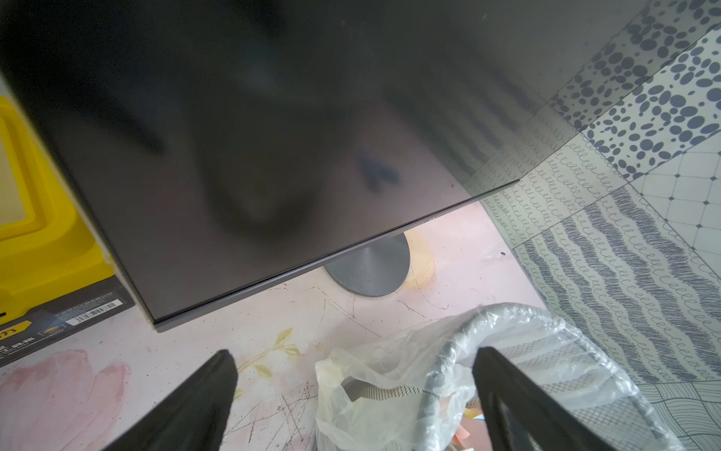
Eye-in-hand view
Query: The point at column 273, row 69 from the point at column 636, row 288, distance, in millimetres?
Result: About 814 mm
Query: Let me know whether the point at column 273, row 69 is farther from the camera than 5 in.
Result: No
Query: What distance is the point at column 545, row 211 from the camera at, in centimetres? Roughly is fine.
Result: About 69 cm
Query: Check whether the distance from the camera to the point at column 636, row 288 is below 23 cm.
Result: No
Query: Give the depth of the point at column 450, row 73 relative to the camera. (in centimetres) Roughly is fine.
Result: About 11 cm
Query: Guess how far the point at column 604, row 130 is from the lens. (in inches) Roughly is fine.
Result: About 22 in
